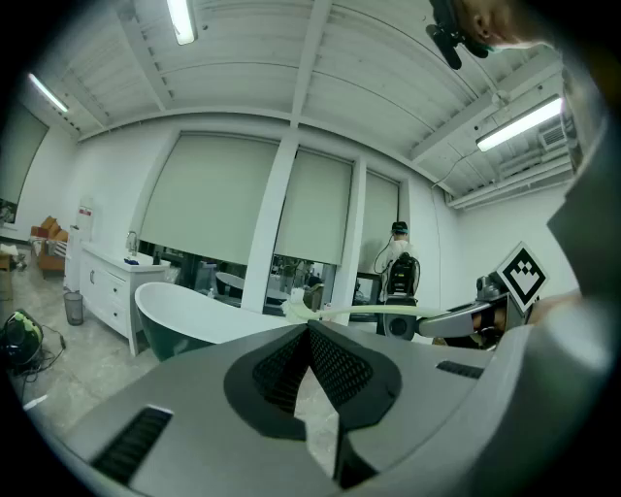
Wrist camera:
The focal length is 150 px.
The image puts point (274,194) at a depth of 142 centimeters.
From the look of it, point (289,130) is 149 centimeters from the camera.
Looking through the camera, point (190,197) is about 134 centimeters away.
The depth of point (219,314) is 112 centimeters.
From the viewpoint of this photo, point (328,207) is 167 centimeters away.
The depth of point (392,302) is 116 centimeters.
